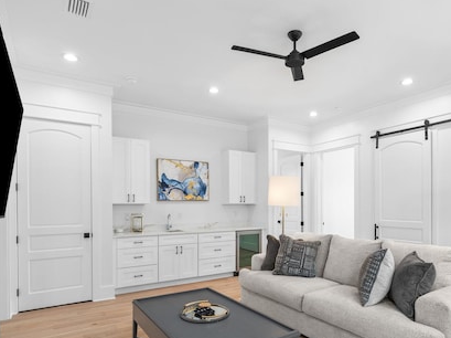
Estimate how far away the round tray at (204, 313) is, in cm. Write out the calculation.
Edge pixels: (181, 311), (229, 311)
True span ≈ 35.6 cm
Span in pixels = 229 - 181 = 48 px
Focal length ≈ 320 px
Distance = focal length * true span / span in pixels = 320 * 35.6 / 48 = 237.3 cm
